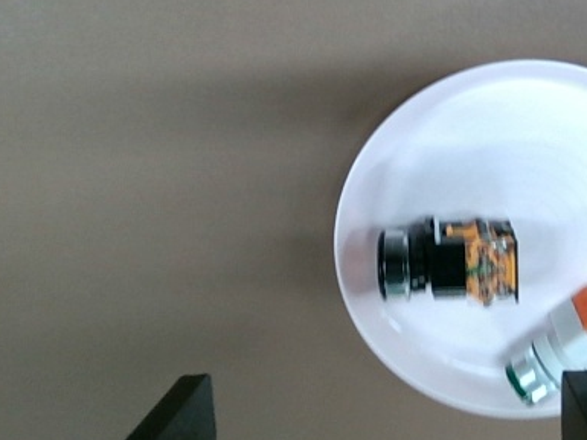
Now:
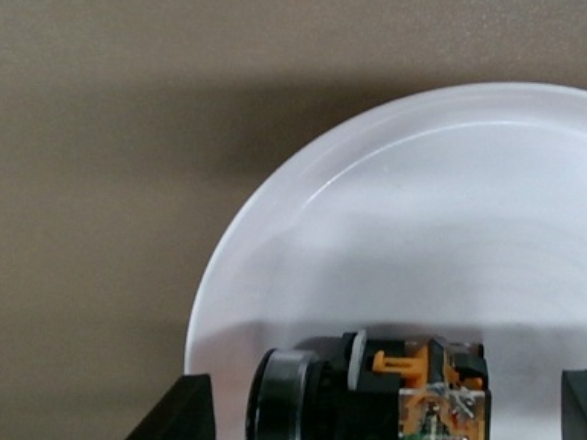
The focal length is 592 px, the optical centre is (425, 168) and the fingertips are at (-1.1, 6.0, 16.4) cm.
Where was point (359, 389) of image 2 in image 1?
[441, 243]
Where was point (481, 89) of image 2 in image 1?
[501, 65]
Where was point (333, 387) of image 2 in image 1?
[426, 243]
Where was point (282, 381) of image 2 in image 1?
[395, 246]
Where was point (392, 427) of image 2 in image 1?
[462, 263]
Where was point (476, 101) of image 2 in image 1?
[498, 72]
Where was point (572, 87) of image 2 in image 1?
[556, 61]
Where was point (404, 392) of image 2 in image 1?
[467, 243]
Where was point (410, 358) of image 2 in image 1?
[467, 228]
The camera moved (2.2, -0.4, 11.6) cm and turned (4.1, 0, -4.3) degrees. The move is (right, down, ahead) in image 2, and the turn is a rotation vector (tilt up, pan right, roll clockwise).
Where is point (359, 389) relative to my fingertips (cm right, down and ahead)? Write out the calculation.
Match in image 1: (441, 243)
Lens distortion: small
Corrected for the turn = (441, 243) rotated by (-4.1, 0, 4.3) degrees = (434, 287)
Disparity in y = 287 - 389 = -102 px
Pixels from centre = 287 - 168 = 119 px
Depth = (focal length * move down - pixels from centre * move ahead) / disparity = (592 * (-0.4) - 119 * 11.6) / (-102) = (-236.8 - 1380.4) / (-102) = -1617.2 / (-102) = 15.9 cm
Right of the camera = (x - centre x) * depth / focal length = (359 - 425) * 15.9 / 592 = -1.8 cm
Down from the camera = (y - centre y) * depth / focal length = (389 - 168) * 15.9 / 592 = 5.9 cm
From the fingertips = (right, down, depth) - fingertips = (-1.8, 5.9, 15.9) - (-1.1, 6.0, 16.4) = (-0.7, -0.1, -0.5) cm
Would closing now pinch that exact spot? yes
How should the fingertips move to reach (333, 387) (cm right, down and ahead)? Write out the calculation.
Match in image 1: (426, 243)
Lens distortion: small
Corrected for the turn = (426, 243) rotated by (-4.1, 0, 4.3) degrees = (419, 286)
Disparity in y = 286 - 387 = -101 px
Pixels from centre = 286 - 168 = 118 px
Depth = (focal length * move down - pixels from centre * move ahead) / disparity = (592 * (-0.4) - 118 * 11.6) / (-101) = (-236.8 - 1368.8) / (-101) = -1605.6 / (-101) = 15.9 cm
Right of the camera = (x - centre x) * depth / focal length = (333 - 425) * 15.9 / 592 = -2.5 cm
Down from the camera = (y - centre y) * depth / focal length = (387 - 168) * 15.9 / 592 = 5.9 cm
From the fingertips = (right, down, depth) - fingertips = (-2.5, 5.9, 15.9) - (-1.1, 6.0, 16.4) = (-1.4, -0.1, -0.5) cm
Would closing now pinch that exact spot? yes
